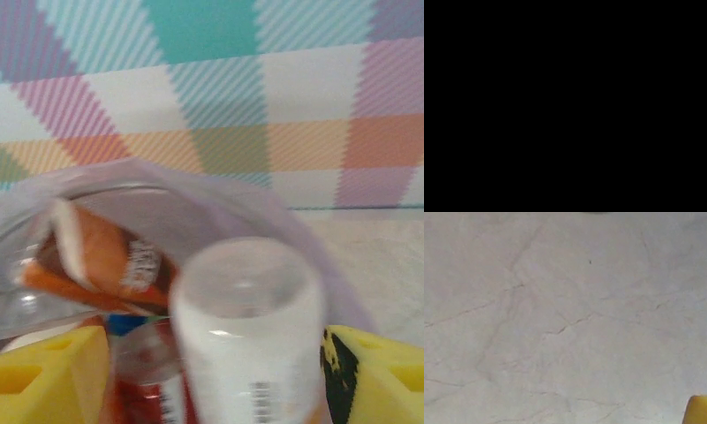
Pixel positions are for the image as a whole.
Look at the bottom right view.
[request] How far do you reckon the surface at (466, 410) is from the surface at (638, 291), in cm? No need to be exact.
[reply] roughly 24 cm
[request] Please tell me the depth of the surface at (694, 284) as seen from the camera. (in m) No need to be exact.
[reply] roughly 0.54 m
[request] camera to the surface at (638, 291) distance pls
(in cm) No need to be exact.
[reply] roughly 47 cm
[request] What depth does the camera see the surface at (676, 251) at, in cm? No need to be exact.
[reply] roughly 54 cm
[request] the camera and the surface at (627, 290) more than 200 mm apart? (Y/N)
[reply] Y
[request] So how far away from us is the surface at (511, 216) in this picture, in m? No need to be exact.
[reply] roughly 0.39 m
